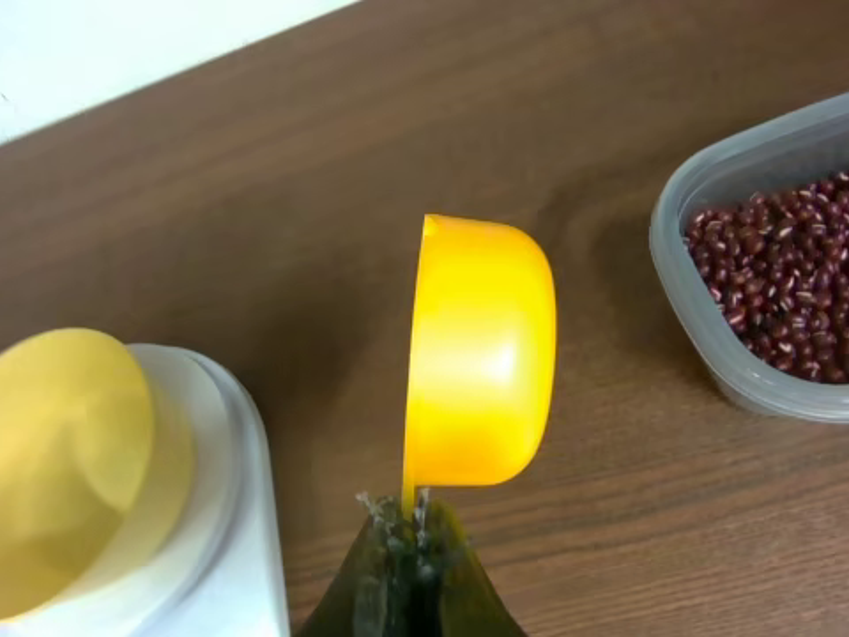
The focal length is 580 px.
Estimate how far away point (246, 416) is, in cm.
29.1
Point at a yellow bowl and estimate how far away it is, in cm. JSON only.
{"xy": [53, 476], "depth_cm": 27.8}
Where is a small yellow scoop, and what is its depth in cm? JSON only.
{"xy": [481, 356], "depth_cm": 9.6}
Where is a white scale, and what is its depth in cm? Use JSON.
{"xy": [206, 591], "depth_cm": 25.6}
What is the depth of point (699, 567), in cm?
23.4
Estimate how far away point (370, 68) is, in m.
0.415
